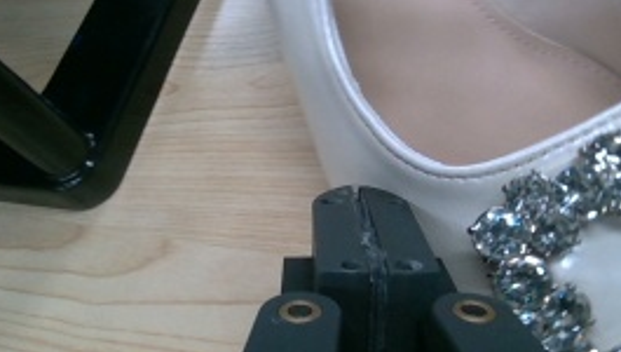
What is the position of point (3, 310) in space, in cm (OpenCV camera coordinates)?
(-9.5, 4.2, 15.6)

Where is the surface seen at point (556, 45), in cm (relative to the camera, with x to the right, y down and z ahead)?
(6.4, -3.4, 13.4)

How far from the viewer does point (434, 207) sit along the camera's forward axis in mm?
105

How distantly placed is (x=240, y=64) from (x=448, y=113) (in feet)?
0.26

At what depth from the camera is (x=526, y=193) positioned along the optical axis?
0.323 ft

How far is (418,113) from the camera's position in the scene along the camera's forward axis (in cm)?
13.6

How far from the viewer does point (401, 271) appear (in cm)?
7.5

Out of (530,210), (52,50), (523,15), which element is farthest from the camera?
(52,50)

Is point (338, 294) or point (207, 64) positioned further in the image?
point (207, 64)

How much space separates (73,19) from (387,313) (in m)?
0.21

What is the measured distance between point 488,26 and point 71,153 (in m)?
0.13

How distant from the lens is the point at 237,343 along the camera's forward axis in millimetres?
129

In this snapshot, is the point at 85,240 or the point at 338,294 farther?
the point at 85,240

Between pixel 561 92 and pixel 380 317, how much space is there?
82 millimetres

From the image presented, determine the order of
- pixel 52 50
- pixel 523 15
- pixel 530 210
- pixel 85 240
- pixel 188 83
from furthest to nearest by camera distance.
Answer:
1. pixel 52 50
2. pixel 188 83
3. pixel 85 240
4. pixel 523 15
5. pixel 530 210

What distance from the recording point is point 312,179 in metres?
0.15

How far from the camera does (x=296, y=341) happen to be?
6.3 centimetres

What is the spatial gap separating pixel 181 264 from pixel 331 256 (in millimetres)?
78

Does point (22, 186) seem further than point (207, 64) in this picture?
No

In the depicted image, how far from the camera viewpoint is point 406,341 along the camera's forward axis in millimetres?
75

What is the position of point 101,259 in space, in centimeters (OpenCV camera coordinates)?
(-6.4, 2.6, 15.5)

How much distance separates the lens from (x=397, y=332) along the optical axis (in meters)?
0.07

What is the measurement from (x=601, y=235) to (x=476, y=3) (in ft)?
0.26
